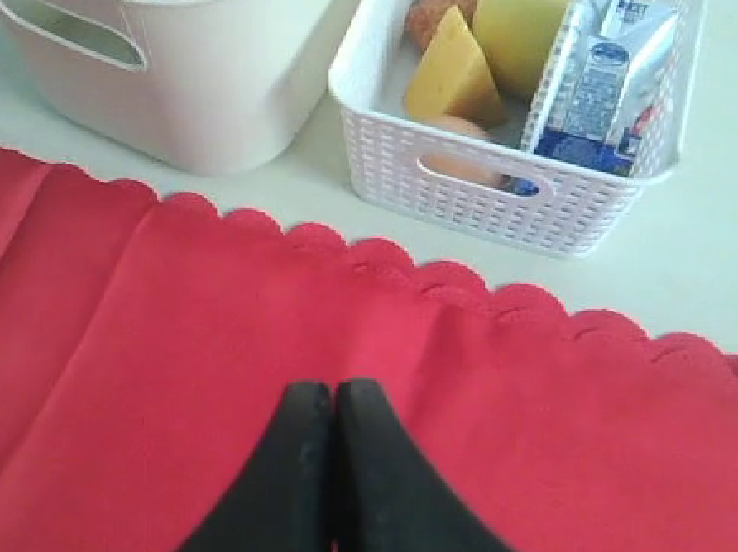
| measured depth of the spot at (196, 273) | 39.9 centimeters. |
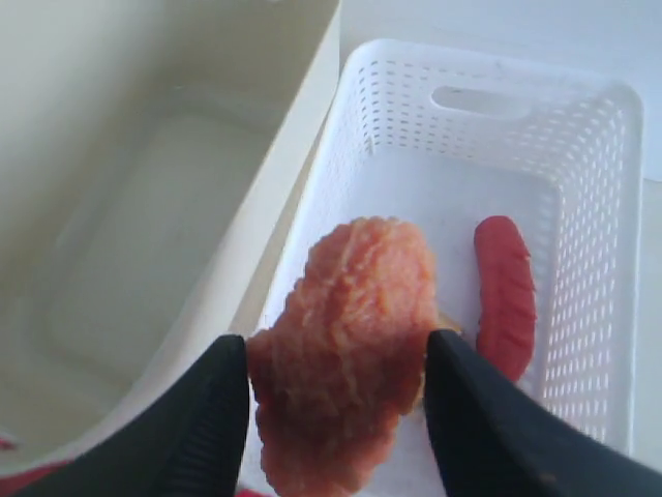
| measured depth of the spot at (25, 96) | 28.0 centimeters. |
